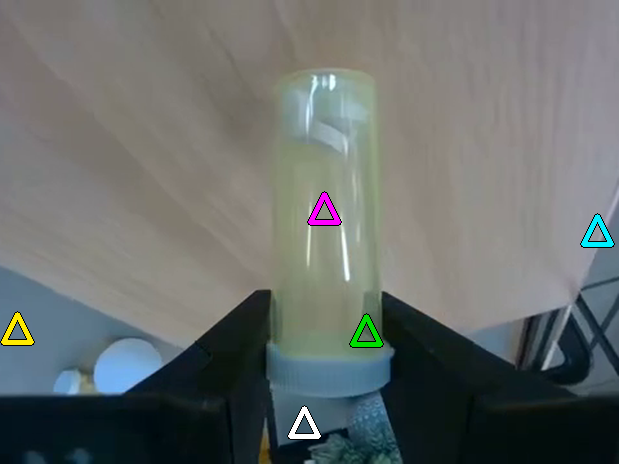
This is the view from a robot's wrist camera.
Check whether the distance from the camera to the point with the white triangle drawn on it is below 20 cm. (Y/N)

N

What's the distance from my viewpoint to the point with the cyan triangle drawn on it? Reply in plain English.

In this image, the depth of the point with the cyan triangle drawn on it is roughly 18.2 cm.

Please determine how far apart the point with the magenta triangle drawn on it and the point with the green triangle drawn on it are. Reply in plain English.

The estimated distance from the point with the green triangle drawn on it to the point with the magenta triangle drawn on it is 2.6 cm.

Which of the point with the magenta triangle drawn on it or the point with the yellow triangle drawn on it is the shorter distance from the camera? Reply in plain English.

Of the point with the magenta triangle drawn on it and the point with the yellow triangle drawn on it, the one in front from the camera's view is the point with the magenta triangle drawn on it.

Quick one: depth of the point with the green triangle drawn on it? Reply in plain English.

The picture puts the point with the green triangle drawn on it at a depth of 8.4 cm.

